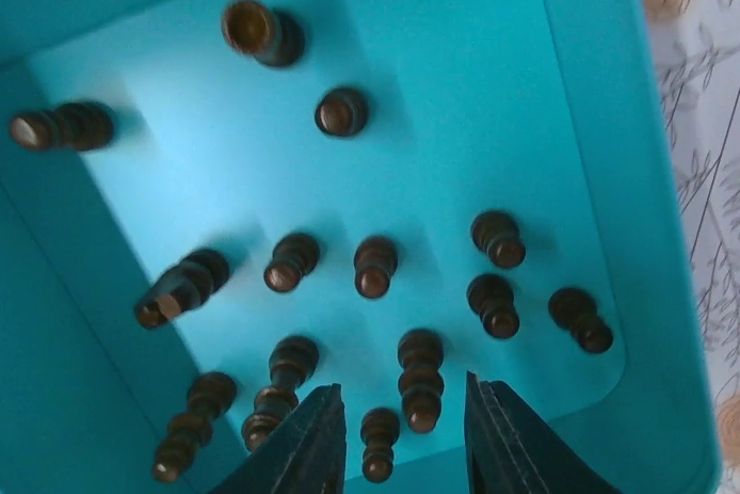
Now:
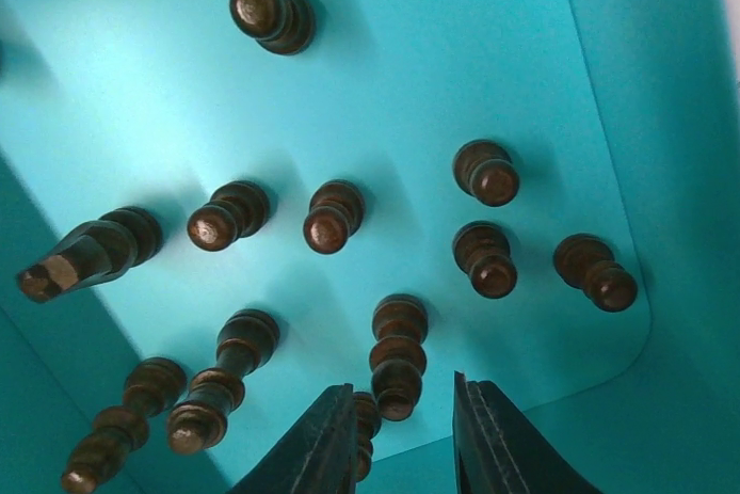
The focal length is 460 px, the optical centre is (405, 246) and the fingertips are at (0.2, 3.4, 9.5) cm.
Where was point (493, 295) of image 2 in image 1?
[500, 336]
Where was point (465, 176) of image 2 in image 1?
[482, 241]
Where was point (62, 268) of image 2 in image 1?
[170, 304]
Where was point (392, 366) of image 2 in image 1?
[419, 390]
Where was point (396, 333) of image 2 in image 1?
[420, 362]
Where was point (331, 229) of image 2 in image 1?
[377, 282]
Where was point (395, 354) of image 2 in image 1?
[420, 380]
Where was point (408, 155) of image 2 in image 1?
[436, 220]
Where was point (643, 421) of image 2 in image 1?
[614, 443]
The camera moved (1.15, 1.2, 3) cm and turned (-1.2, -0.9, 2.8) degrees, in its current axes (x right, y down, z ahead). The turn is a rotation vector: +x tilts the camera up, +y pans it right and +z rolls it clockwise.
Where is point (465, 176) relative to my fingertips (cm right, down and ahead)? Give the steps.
Match in image 1: (482, 241)
Lens distortion: small
Corrected for the turn = (482, 241) rotated by (1.2, 0.9, -2.8) degrees = (489, 227)
Shift in y = 227 - 176 = 51 px
Pixels from centre = 227 - 246 = -19 px
Depth = (focal length × move down - pixels from centre × move ahead) / shift = (460 × 1.2 - (-19) × 3) / 51 = (552 - (-57)) / 51 = 609 / 51 = 11.9 cm
Right of the camera = (x - centre x) × depth / focal length = (465 - 405) × 11.9 / 460 = 1.6 cm
Down from the camera = (y - centre y) × depth / focal length = (176 - 246) × 11.9 / 460 = -1.8 cm
Offset = (right, down, depth) - fingertips = (1.6, -1.8, 11.9) - (0.2, 3.4, 9.5) = (1.4, -5.2, 2.4) cm
Between the fingers? no
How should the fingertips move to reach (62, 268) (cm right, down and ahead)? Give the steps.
Match in image 1: (170, 304)
Lens distortion: small
Corrected for the turn = (170, 304) rotated by (1.2, 0.9, -2.8) degrees = (182, 305)
Shift in x = 182 - 62 = 120 px
Pixels from centre = 182 - 405 = -223 px
Depth = (focal length × move right - pixels from centre × move ahead) / shift = (460 × 1.15 - (-223) × 3) / 120 = (529 - (-669)) / 120 = 1198 / 120 = 10.0 cm
Right of the camera = (x - centre x) × depth / focal length = (62 - 405) × 10.0 / 460 = -7.5 cm
Down from the camera = (y - centre y) × depth / focal length = (268 - 246) × 10.0 / 460 = 0.5 cm
Offset = (right, down, depth) - fingertips = (-7.5, 0.5, 10.0) - (0.2, 3.4, 9.5) = (-7.7, -2.9, 0.5) cm
Between the fingers? no
